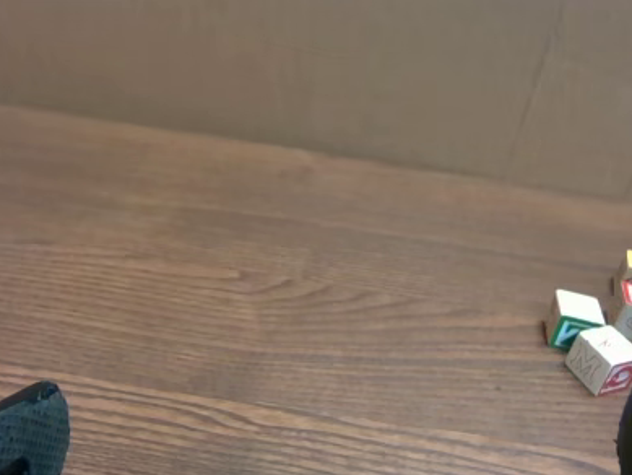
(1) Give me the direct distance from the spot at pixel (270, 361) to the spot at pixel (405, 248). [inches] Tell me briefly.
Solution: approx 7.2 inches
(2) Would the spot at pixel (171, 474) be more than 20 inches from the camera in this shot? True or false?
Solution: False.
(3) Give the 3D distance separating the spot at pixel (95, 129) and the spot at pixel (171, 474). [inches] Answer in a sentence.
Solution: I'd say 17.9 inches.
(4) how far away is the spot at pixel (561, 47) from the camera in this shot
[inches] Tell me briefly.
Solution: Close to 20.8 inches.
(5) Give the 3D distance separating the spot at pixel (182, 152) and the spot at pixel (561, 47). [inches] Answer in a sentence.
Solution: My estimate is 16.3 inches.
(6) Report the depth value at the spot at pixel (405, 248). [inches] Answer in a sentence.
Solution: I'd say 18.3 inches.
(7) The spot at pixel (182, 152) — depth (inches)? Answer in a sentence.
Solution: That's 22.9 inches.
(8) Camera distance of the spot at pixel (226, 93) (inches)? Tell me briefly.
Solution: Close to 23.8 inches.
